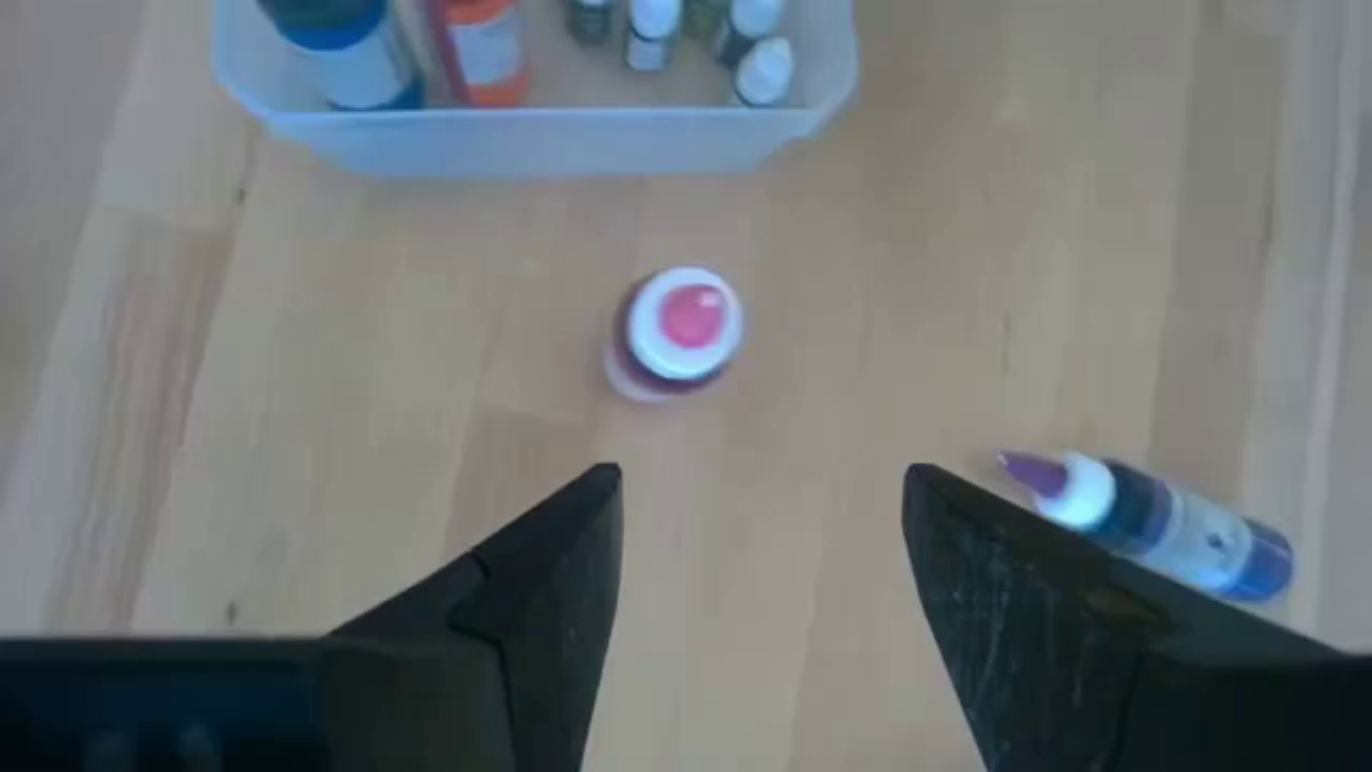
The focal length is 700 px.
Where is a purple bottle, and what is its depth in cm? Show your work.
Position in the image: (1141, 515)
Edges: (1001, 455), (1287, 582)
Span in the image = √((1287 − 1001)² + (582 − 455)²) = 313 px
Real span ≈ 12.5 cm
Depth = focal length × real span ÷ span in the image = 700 × 12.5 ÷ 313 = 28.0 cm
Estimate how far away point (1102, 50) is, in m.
0.310
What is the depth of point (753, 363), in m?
0.274
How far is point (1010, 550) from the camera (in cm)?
7.4
